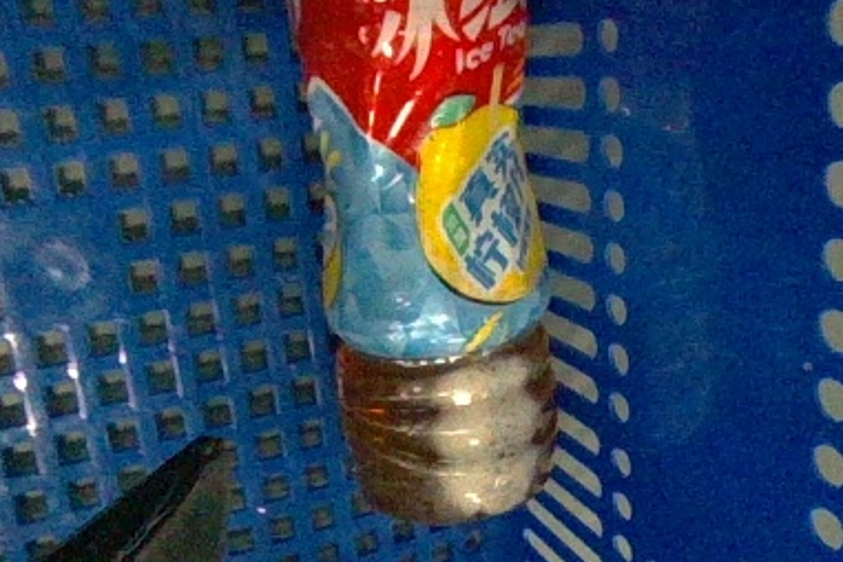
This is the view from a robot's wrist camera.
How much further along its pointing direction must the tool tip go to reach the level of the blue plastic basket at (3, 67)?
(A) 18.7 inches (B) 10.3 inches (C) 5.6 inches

(C) 5.6 inches

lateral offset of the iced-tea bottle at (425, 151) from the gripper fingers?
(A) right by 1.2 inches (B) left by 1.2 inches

(B) left by 1.2 inches

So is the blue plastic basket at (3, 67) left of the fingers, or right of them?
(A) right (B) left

(B) left

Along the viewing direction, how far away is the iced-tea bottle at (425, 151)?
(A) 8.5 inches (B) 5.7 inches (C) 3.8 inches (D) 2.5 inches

(A) 8.5 inches

